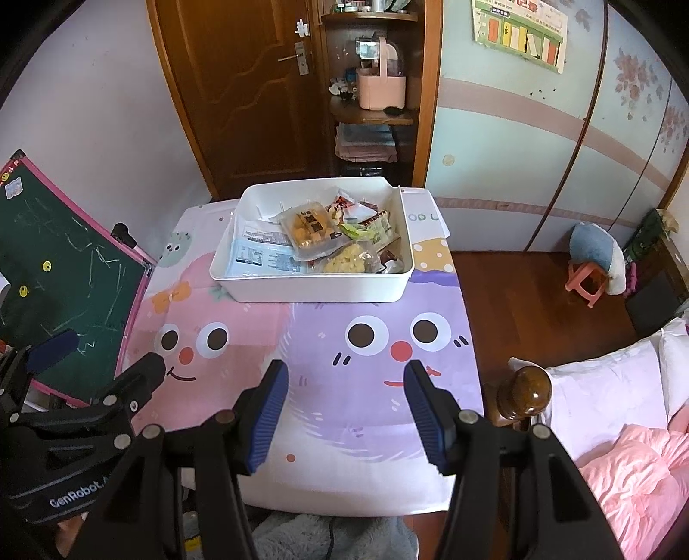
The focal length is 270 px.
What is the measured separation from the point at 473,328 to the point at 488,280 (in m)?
0.312

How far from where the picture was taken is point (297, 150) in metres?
1.376

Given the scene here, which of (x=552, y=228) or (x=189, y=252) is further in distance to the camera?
(x=552, y=228)

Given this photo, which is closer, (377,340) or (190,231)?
(377,340)

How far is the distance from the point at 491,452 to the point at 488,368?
1131mm

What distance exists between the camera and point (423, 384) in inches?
3.79

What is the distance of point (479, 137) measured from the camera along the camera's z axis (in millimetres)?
756

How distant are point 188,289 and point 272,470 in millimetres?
379

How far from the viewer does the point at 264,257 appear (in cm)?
42.0

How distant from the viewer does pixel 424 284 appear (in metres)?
0.441

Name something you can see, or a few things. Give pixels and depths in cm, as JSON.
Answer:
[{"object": "yellow snack bag", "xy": [348, 262], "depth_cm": 41.5}, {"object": "wooden bedpost knob", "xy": [529, 390], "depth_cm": 41.5}, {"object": "flat blue-white packet", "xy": [263, 256], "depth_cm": 41.8}, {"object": "white plastic bin", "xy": [318, 291], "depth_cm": 39.8}]

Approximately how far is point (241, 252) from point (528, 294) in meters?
1.401

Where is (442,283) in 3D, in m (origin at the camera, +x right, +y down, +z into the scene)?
(0.169, -0.023, 0.440)

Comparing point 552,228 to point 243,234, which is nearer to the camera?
point 243,234

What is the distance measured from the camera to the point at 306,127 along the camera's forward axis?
4.087 feet

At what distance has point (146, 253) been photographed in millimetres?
679

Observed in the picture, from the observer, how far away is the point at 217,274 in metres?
0.392

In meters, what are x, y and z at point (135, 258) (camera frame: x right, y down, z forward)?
(-0.673, -0.122, 0.638)
